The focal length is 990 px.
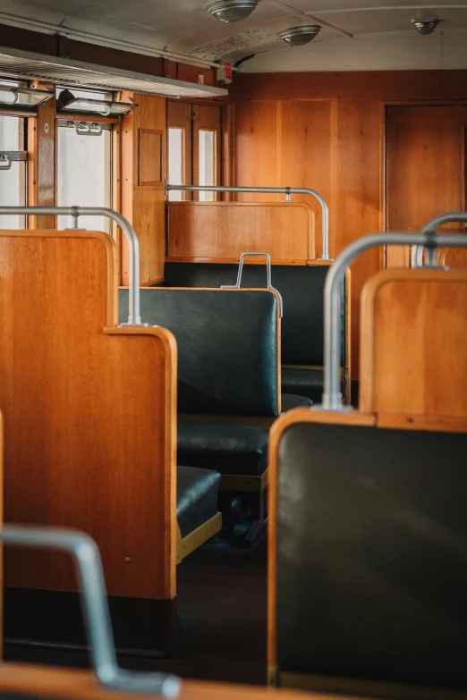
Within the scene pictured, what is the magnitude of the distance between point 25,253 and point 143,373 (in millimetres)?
560

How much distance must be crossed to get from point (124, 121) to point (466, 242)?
4994 mm

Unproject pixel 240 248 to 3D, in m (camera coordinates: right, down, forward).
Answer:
(0.05, -0.70, 6.85)

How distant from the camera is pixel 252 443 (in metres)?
4.20

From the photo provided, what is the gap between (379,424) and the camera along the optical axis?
2109mm

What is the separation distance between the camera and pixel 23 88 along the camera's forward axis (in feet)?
17.8

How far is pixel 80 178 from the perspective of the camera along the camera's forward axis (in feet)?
20.7

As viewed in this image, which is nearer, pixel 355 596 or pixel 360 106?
pixel 355 596

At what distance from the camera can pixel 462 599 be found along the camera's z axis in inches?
79.9

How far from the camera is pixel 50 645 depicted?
10.5 ft

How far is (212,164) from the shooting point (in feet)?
27.3

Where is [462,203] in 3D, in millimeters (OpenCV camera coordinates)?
(1977, -1264, 8531)

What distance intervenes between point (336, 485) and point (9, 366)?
4.96 ft

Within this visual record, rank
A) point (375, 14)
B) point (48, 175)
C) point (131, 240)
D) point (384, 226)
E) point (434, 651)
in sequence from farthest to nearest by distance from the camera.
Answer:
point (384, 226)
point (375, 14)
point (48, 175)
point (131, 240)
point (434, 651)

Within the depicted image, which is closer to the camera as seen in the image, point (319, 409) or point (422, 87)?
point (319, 409)

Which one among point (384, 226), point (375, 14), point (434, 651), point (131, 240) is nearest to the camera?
point (434, 651)

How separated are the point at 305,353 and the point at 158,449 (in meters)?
3.14

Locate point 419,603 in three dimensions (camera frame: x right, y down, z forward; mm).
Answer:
(386, 528, 2057)

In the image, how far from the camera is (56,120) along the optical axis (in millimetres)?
5809

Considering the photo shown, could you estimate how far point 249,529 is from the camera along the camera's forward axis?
439 centimetres

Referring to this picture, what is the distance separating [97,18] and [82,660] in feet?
13.9

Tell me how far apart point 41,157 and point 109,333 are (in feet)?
9.26

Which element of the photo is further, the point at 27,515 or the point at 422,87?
the point at 422,87
